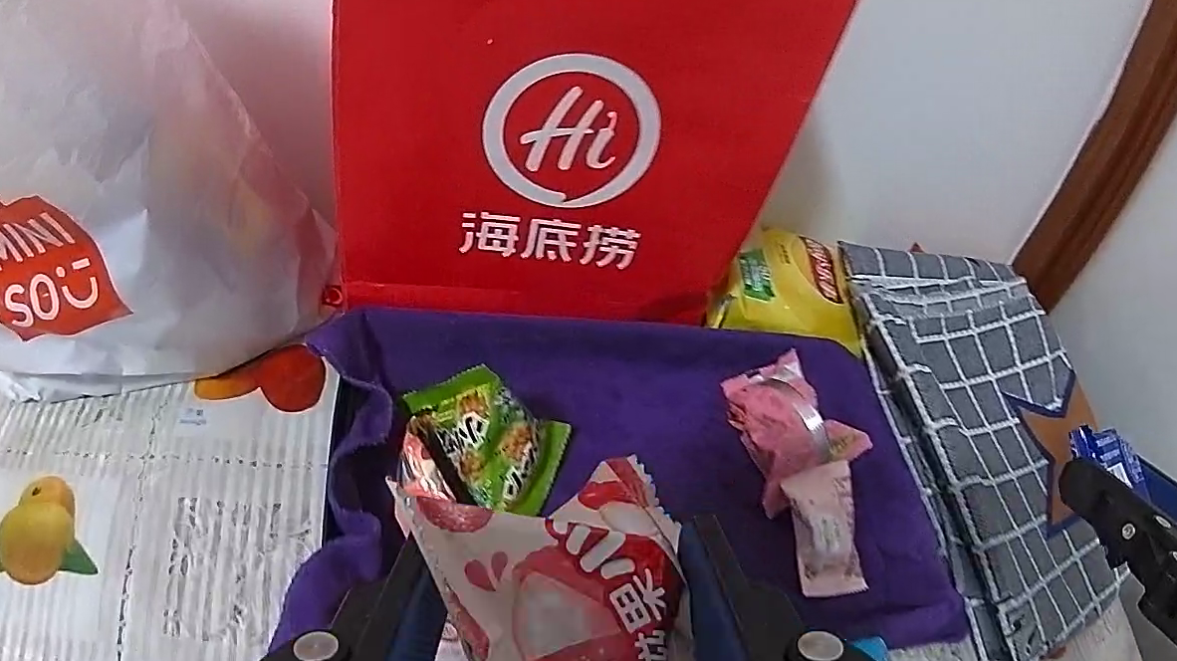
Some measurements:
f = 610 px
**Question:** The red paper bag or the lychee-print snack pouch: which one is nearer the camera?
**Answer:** The lychee-print snack pouch

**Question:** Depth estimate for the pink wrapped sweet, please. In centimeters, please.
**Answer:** About 32.8 centimeters

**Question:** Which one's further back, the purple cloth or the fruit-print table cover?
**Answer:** The purple cloth

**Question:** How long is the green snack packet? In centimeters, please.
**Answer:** About 8.5 centimeters

